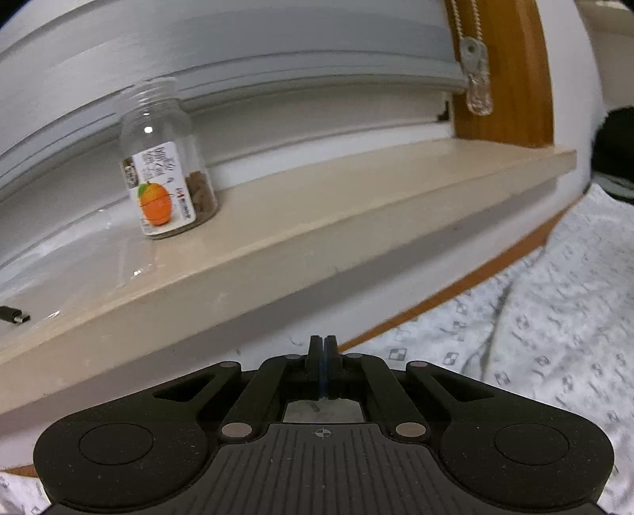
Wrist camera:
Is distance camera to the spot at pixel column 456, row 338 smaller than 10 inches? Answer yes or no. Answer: yes
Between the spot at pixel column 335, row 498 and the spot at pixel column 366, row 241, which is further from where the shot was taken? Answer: the spot at pixel column 366, row 241
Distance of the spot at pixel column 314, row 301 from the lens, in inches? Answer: approximately 7.1 inches
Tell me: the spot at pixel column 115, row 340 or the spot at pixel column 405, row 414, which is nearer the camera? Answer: the spot at pixel column 405, row 414
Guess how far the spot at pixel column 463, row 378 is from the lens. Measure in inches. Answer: approximately 3.1 inches
